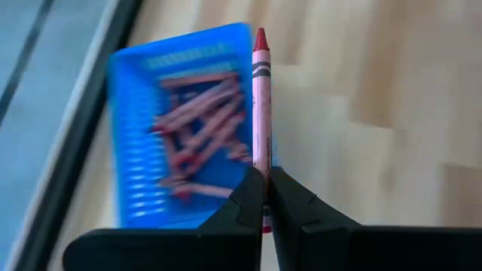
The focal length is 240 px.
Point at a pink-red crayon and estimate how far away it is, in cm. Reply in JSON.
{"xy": [227, 131], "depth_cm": 22.2}
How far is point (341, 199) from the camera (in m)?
0.207
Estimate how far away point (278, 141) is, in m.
0.225
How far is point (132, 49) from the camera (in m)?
0.199
